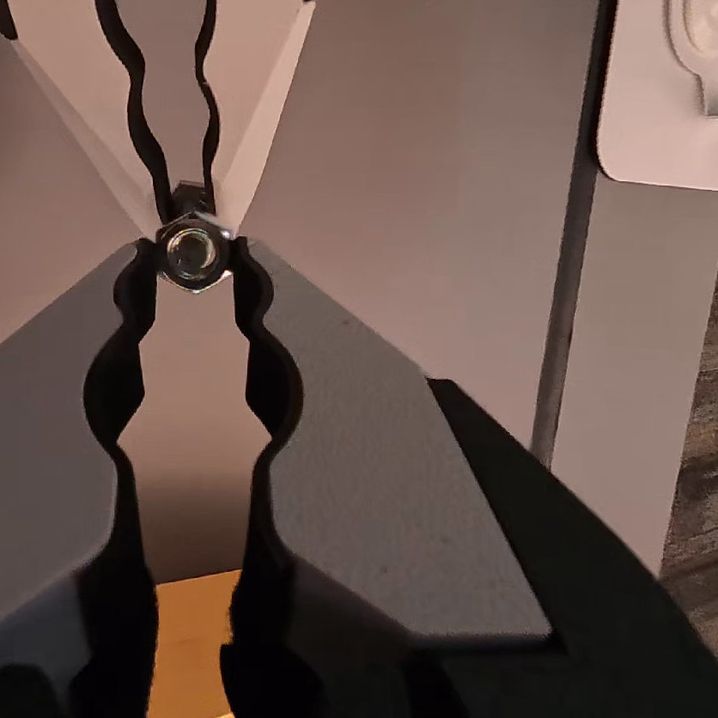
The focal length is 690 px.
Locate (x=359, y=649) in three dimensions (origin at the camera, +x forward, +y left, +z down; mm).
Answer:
(70, 1, 28)

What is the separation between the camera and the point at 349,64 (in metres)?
0.326

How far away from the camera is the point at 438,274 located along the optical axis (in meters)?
0.397

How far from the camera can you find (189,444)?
0.321m

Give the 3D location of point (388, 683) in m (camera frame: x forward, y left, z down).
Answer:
(0.064, -0.001, 0.027)

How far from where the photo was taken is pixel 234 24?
0.136 metres

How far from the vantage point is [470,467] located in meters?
0.086

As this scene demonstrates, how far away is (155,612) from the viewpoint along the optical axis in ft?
0.985

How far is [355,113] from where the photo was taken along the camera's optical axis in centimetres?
33.5

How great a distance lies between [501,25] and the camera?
38.2cm

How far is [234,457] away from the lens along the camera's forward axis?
0.340 metres
